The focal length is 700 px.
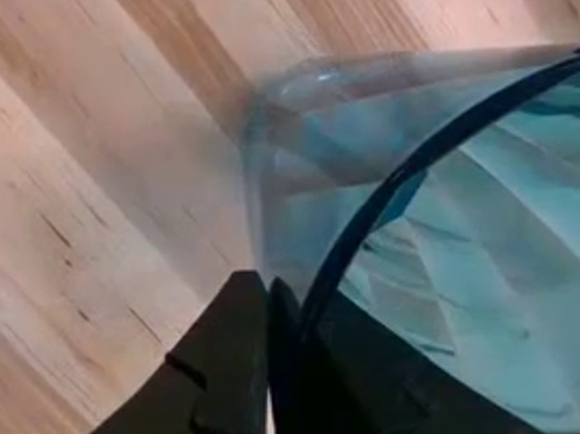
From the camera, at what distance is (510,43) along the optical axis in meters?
0.274

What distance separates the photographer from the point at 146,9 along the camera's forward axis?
0.734 feet

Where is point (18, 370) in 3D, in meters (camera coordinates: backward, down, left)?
(-0.238, 0.054, 0.095)

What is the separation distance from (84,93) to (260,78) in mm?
61

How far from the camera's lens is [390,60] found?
0.251 meters

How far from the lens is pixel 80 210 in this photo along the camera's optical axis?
23.2 centimetres

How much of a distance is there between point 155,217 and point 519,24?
155 millimetres

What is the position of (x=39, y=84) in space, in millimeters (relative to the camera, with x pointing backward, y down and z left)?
(-217, -43, 81)

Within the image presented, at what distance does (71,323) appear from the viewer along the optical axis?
0.241m

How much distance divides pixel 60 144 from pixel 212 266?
7.0cm

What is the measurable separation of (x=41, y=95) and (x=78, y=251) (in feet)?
0.180

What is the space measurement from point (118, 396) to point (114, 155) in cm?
9.0

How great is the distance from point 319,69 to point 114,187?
84 mm

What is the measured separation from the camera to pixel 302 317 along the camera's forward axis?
3.49 inches

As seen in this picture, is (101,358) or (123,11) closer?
(123,11)

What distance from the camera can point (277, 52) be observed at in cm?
24.3

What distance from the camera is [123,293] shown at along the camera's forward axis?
245 millimetres

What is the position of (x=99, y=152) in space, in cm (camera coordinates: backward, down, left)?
(-23.0, -2.2, 6.5)

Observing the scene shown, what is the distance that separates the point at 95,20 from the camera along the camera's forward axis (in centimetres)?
21.9
